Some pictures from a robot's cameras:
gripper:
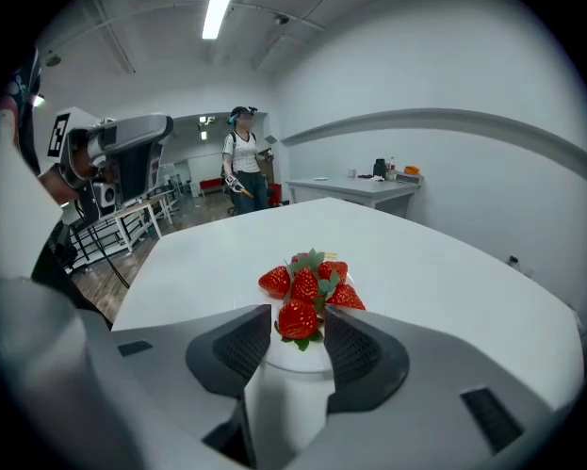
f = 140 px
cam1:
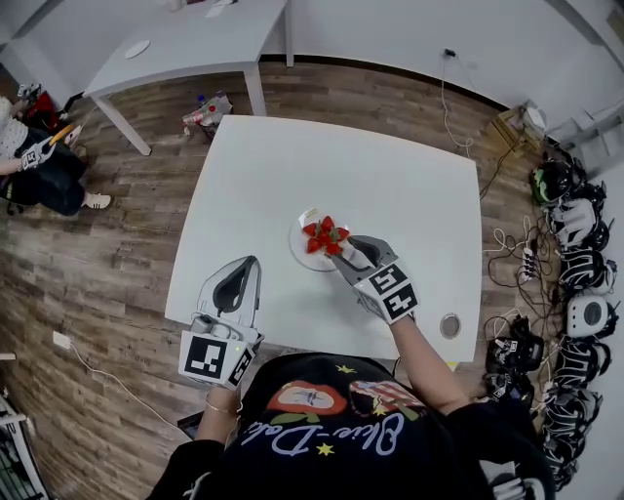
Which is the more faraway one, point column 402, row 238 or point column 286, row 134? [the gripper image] Point column 286, row 134
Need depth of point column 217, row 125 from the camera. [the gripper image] 4.88 m
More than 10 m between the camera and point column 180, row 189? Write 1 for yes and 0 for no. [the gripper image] 0
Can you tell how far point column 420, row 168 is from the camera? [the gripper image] 1.09 m
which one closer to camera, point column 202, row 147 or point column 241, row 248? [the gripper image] Point column 241, row 248
